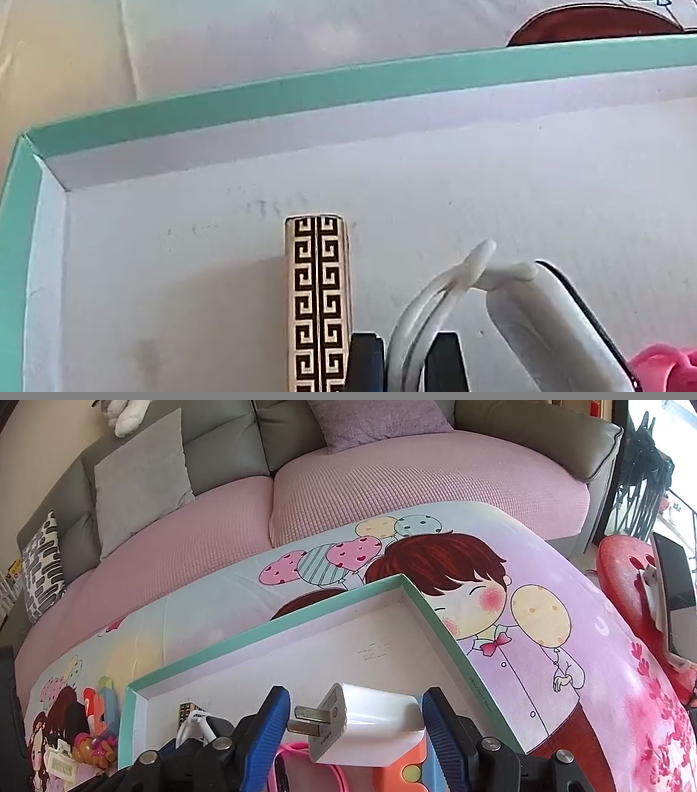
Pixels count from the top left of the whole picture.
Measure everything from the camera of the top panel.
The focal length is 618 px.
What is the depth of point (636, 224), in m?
0.182
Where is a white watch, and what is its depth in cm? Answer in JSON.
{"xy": [545, 347], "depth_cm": 11.7}
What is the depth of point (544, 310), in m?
0.114
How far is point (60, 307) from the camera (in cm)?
15.9
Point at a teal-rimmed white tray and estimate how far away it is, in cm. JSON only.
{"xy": [11, 267], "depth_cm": 14.0}
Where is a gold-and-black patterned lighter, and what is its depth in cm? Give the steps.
Location: (319, 314)
Edge pixels: (287, 317), (349, 316)
Apparent size = sqrt((349 - 287)**2 + (317 - 316)**2) = 62 px
True size ~ 1.5 cm
Depth = focal length * true size / apparent size = 618 * 1.5 / 62 = 15.0 cm
